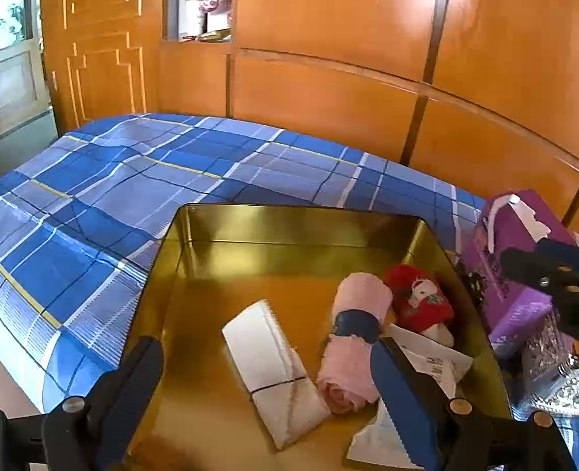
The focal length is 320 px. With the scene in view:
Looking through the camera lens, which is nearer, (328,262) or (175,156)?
(328,262)

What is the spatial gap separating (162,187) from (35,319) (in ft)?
0.854

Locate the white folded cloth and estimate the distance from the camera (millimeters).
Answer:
[274,373], 211 millimeters

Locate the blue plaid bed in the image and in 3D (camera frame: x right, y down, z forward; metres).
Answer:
(104, 213), at (-0.246, -0.033, 0.372)

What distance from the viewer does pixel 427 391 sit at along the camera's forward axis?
0.255 ft

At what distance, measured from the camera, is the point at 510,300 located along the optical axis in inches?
8.10

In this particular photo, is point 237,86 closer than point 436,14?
No

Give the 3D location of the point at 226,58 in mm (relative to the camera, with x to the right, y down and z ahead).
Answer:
(-127, -380, 593)

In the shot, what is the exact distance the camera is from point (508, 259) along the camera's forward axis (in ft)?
0.497

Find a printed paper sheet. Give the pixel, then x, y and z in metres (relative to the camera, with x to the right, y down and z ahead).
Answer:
(429, 358), at (0.114, 0.096, 0.224)

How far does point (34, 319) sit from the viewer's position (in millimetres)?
237

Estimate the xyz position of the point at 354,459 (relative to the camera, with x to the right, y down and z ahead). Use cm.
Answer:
(4.8, 15.2, 17.6)

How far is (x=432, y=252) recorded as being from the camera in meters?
0.323

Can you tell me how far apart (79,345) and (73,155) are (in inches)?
17.51

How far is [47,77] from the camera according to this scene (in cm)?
127.0

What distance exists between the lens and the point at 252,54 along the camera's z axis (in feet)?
1.864

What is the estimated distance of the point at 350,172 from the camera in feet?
1.676

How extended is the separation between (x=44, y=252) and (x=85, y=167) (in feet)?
0.727

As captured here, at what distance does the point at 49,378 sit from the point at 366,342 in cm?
28.6

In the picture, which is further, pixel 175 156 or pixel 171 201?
pixel 175 156
